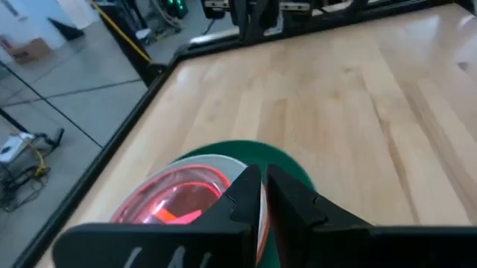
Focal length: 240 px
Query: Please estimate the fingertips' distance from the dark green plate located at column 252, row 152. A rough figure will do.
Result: Distance is 222mm.
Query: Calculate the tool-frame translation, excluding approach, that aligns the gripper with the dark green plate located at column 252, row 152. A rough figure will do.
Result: You'd move 5mm to the right and 78mm down.
